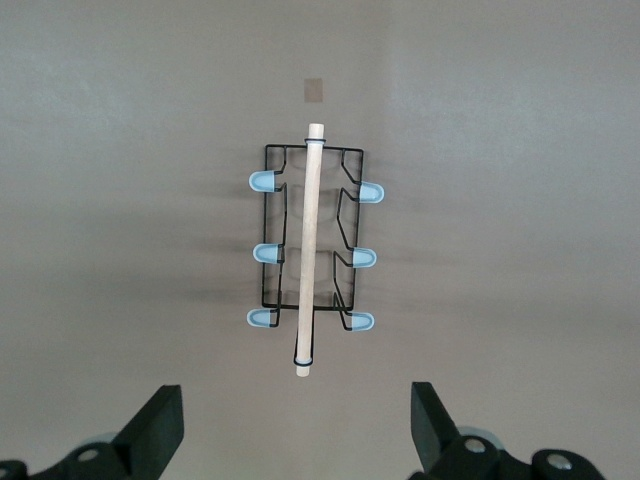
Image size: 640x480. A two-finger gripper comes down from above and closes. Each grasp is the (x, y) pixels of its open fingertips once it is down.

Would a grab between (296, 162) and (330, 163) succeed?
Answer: No

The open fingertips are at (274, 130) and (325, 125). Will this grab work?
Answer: No

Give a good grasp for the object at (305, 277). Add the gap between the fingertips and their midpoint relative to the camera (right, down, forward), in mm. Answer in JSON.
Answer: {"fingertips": [[292, 251], [325, 253]], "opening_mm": 33, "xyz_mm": [-14, 8, 393]}

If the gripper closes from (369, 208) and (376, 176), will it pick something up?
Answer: Yes

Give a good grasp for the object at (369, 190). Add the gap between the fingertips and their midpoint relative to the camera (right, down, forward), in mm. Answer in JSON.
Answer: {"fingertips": [[361, 210], [371, 172]], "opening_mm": 42, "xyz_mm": [46, -56, 415]}

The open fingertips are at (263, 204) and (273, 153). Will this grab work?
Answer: Yes

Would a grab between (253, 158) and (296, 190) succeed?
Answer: No

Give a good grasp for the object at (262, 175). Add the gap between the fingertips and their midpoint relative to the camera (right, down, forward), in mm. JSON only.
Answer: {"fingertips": [[268, 198], [269, 160]], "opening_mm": 40, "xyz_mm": [-57, -68, 409]}

